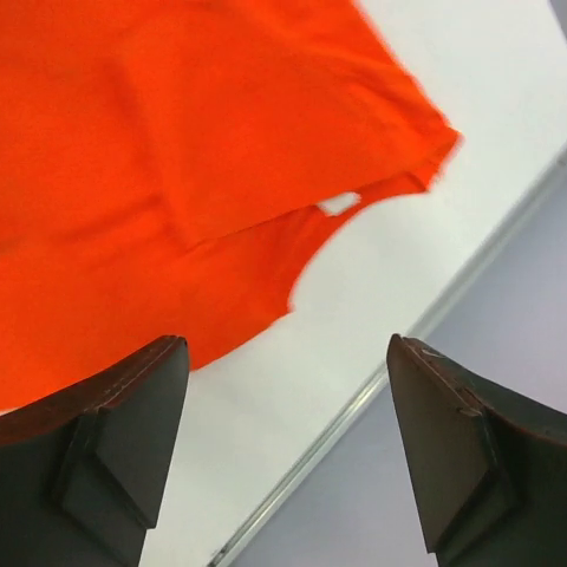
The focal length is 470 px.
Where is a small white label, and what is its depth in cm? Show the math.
Pixel: (334, 206)
Edge pixels: (322, 211), (360, 196)
Apparent size = √((360 - 322)² + (211 - 196)²) = 41 px
Real size ≈ 3.5 cm
Depth = focal length × real size / apparent size = 470 × 3.5 / 41 = 40.1 cm
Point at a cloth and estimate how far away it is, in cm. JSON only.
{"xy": [122, 156], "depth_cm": 30.8}
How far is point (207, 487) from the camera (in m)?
0.391
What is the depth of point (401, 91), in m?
0.378
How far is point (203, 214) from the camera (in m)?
0.335
